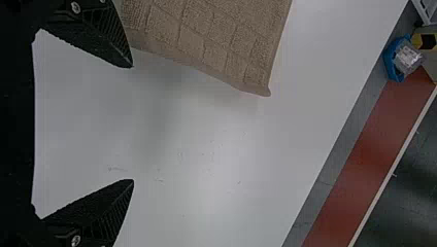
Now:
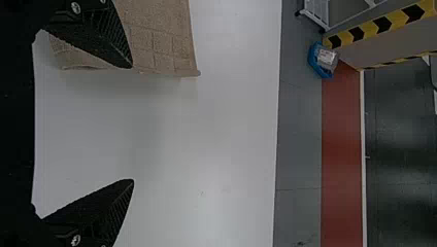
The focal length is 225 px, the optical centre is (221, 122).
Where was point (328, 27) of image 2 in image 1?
[428, 21]
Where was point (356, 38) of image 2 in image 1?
out of view
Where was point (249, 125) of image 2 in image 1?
[312, 128]
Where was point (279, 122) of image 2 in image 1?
hidden
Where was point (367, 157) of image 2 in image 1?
[393, 175]
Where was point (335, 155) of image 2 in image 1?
[362, 162]
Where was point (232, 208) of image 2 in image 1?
[261, 203]
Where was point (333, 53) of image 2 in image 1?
[418, 54]
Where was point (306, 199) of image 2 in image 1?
[314, 190]
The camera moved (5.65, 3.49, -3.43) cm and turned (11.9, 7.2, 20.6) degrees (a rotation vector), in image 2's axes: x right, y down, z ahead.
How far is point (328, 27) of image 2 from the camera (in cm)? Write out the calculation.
Match in image 1: (428, 21)
Lens distortion: small
Without the rotation = (428, 21) rotated by (-11.9, -7.2, -20.6) degrees = (335, 29)
Parallax in x = 335 - 328 = 7 px, too small to triangulate
Depth by eye ≈ 212.5 cm
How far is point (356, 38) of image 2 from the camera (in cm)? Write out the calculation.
Match in image 1: out of view, so can't triangulate
Depth by eye ≈ 197.9 cm
